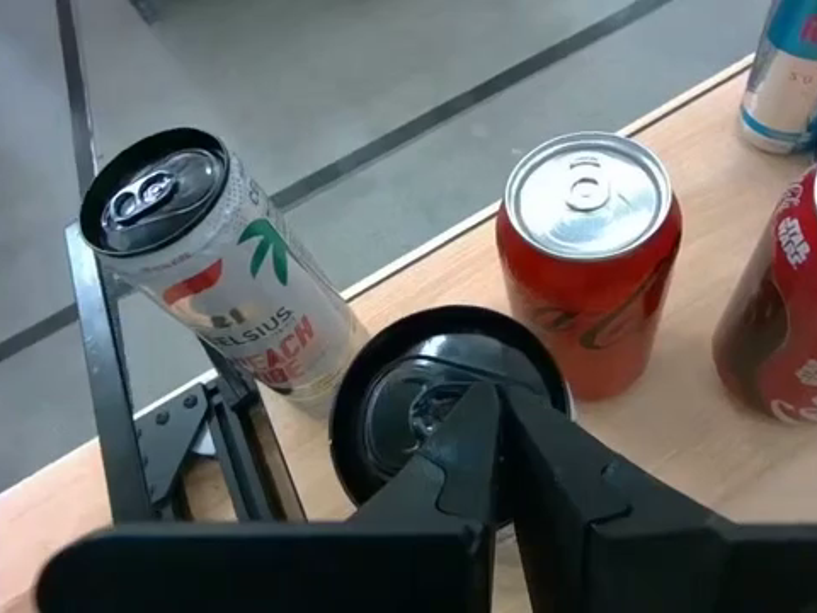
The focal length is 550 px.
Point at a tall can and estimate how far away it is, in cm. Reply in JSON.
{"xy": [184, 230], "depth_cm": 16.9}
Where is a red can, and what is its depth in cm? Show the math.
Position in the image: (589, 218)
Edge pixels: (498, 239), (665, 285)
Span in pixels = √((665 − 498)² + (285 − 239)²) = 173 px
Physical span ≈ 6.0 cm
Distance from the camera = focal length × physical span ÷ span in pixels = 550 × 6.0 ÷ 173 = 19.1 cm
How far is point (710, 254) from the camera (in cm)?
29.9
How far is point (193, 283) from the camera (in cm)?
18.0
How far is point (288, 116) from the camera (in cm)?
184.8
